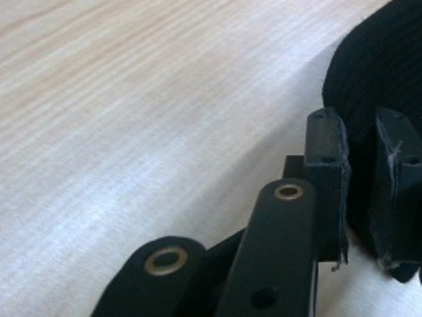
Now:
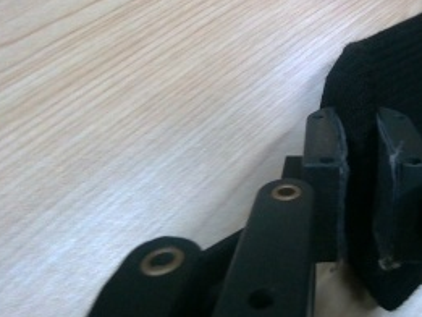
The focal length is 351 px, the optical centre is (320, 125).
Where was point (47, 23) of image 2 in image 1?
out of view
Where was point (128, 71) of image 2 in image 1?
[154, 47]
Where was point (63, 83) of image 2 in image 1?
[93, 56]
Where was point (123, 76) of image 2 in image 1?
[150, 52]
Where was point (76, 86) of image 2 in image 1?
[106, 59]
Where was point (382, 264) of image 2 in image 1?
on the gripper
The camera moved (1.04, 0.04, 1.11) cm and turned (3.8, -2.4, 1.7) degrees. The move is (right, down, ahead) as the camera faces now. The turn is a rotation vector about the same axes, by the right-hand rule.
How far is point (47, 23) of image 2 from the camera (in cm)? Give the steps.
Match in image 1: out of view, so can't triangulate
Depth ≈ 12.6 cm
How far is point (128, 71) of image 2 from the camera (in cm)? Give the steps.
Match in image 1: (154, 47)
Lens distortion: small
Without the rotation = (154, 47) rotated by (-3.8, 2.4, -1.7) degrees = (172, 77)
Shift in x = 172 − 128 = 44 px
Pixels from centre = 172 − 320 = -148 px
Depth = (focal length × move right − pixels from centre × move ahead) / shift = (351 × 1.04 − (-148) × 1.11) / 44 = (365.04 − (-164.28)) / 44 = 529.32 / 44 = 12.0 cm
